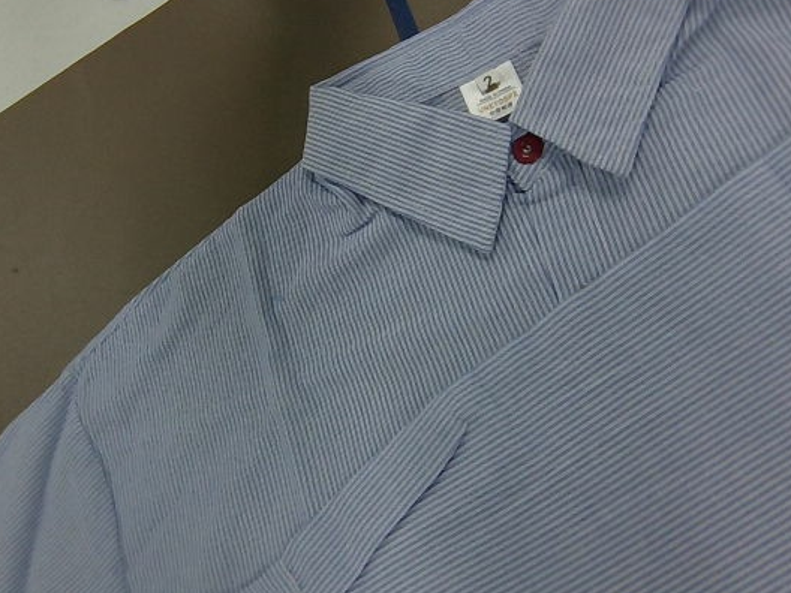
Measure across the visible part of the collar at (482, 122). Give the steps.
Real size ≈ 15.8 cm
Opposite edges: (360, 193), (686, 5)
Apparent size = √((686 - 360)² + (193 - 5)²) = 376 px
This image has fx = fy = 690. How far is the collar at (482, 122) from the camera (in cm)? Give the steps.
Depth = focal length · real size / apparent size = 690 · 15.8 / 376 = 29.0 cm
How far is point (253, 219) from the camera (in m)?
0.36
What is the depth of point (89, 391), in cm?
37.5
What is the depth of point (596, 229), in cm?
28.3
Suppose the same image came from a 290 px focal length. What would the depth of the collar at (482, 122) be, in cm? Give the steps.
Depth = focal length · real size / apparent size = 290 · 15.8 / 376 = 12.2 cm
